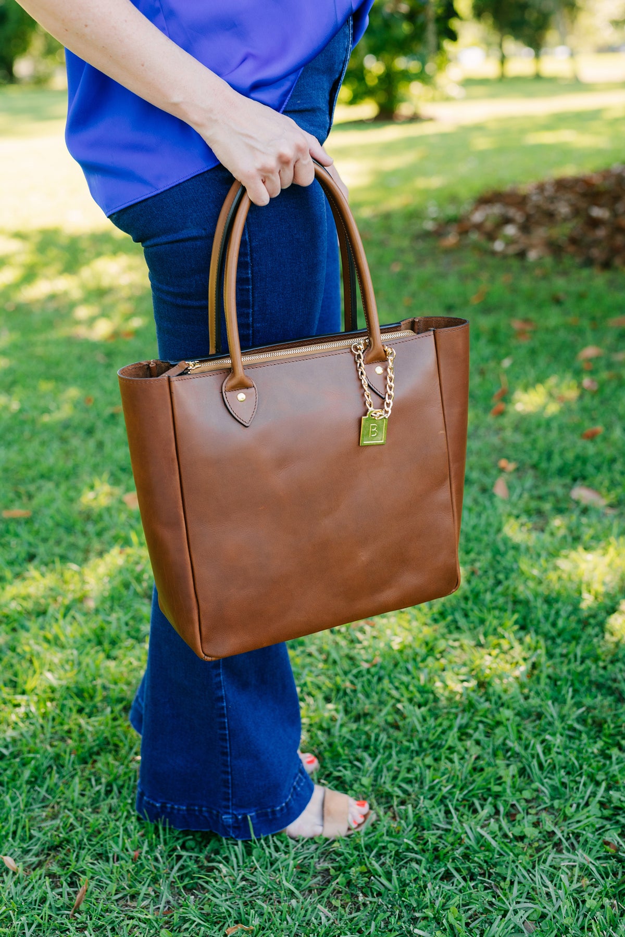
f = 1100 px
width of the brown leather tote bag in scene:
40.1 centimeters.
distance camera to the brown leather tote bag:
117.3 centimeters.
